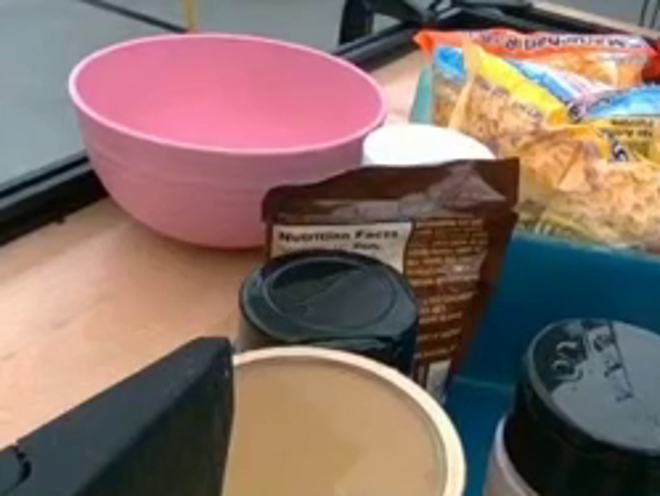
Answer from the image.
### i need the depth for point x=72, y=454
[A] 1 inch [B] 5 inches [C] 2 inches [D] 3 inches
[D]

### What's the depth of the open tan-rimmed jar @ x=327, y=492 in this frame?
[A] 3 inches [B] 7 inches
[B]

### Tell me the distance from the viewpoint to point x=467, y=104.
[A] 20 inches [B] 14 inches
[B]

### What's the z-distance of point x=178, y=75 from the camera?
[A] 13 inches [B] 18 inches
[B]

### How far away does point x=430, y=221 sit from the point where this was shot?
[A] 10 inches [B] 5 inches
[A]

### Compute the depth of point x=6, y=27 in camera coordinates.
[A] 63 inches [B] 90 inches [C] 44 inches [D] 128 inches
[D]

